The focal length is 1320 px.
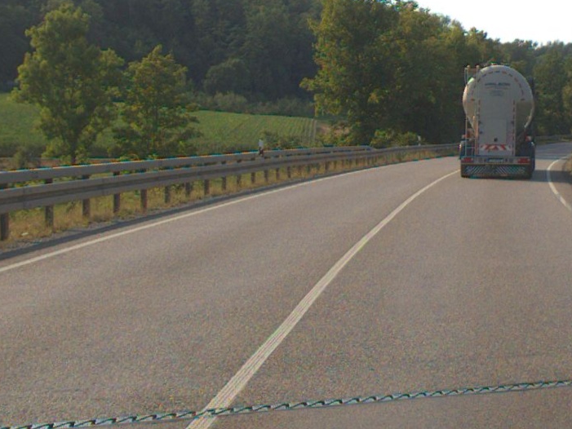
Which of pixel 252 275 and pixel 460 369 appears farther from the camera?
pixel 252 275

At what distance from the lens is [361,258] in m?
16.2

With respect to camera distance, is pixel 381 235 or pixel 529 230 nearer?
pixel 381 235

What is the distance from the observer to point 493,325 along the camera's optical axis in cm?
1091

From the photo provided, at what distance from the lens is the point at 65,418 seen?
293 inches

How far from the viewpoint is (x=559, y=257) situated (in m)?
16.7

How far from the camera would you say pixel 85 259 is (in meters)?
16.3

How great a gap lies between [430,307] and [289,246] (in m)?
6.25

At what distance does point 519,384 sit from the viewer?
8226 mm

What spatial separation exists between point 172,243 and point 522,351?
9.50 metres

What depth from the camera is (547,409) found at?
750 centimetres

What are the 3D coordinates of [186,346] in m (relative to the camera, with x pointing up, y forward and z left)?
(-0.92, 9.99, 0.72)

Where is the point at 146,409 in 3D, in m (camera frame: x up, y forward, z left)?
(-1.06, 7.76, 0.78)

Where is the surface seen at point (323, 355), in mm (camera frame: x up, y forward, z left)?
(-955, 9503, -271)

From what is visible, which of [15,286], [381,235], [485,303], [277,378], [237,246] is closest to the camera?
[277,378]

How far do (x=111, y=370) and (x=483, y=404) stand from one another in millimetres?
2585

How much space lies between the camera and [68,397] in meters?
8.07

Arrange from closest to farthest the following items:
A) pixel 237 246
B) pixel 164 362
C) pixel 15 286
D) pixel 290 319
pixel 164 362
pixel 290 319
pixel 15 286
pixel 237 246

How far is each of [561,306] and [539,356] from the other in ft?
8.79

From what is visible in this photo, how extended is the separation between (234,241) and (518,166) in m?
27.1

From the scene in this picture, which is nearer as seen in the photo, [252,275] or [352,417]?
[352,417]

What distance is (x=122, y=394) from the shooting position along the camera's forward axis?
8215mm

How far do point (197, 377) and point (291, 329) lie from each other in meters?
2.17
